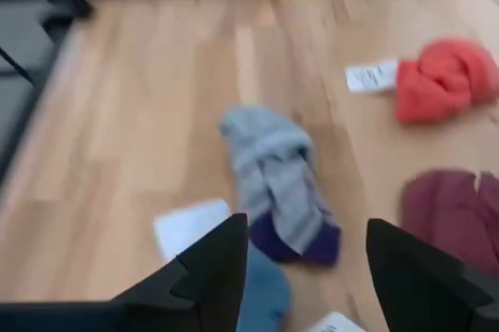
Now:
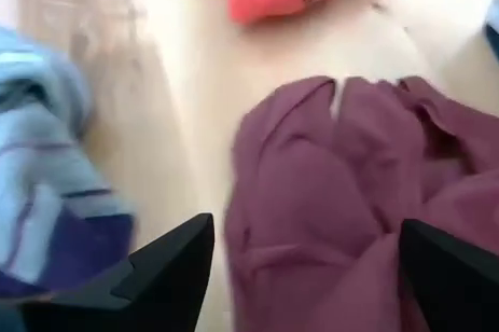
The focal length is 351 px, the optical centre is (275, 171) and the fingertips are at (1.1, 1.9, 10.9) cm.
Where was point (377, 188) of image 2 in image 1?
[498, 242]
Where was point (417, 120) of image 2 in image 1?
out of view
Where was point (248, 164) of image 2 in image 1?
[419, 215]
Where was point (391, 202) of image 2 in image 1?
out of view
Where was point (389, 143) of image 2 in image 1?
out of view
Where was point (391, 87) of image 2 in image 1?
out of view
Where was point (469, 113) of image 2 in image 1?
out of view
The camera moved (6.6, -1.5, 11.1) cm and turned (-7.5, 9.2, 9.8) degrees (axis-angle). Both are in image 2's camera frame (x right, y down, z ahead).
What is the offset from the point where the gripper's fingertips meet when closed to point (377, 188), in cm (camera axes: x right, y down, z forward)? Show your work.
Match in image 1: (498, 242)
Lens distortion: small
With the camera's turn undone = (498, 242) rotated by (7.5, -9.2, -9.8) degrees = (428, 161)
Disparity in x = 428 - 377 = 51 px
Pixels from centre = 428 - 275 = 153 px
Depth = (focal length · move right - pixels from centre · move ahead) / disparity = (351 · 6.6 - 153 · 11.1) / 51 = (2316.6 - 1698.3) / 51 = 618.3 / 51 = 12.1 cm
Right of the camera = (x - centre x) · depth / focal length = (377 - 275) · 12.1 / 351 = 3.5 cm
Down from the camera = (y - centre y) · depth / focal length = (188 - 171) · 12.1 / 351 = 0.6 cm
From the fingertips = (right, down, depth) - fingertips = (3.5, 0.6, 12.1) - (1.1, 1.9, 10.9) = (2.4, -1.3, 1.2) cm
If I closed now, would that point be between the fingertips? no
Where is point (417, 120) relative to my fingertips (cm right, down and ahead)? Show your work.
Match in image 1: out of view, so can't triangulate
Depth by eye ≈ 14.1 cm
Right of the camera = (x - centre x) · depth / focal length = (417 - 275) · 14.1 / 351 = 5.7 cm
Down from the camera = (y - centre y) · depth / focal length = (120 - 171) · 14.1 / 351 = -2.0 cm
From the fingertips = (right, down, depth) - fingertips = (5.7, -2.0, 14.1) - (1.1, 1.9, 10.9) = (4.6, -3.9, 3.2) cm
If I closed now, would that point be between the fingertips? no
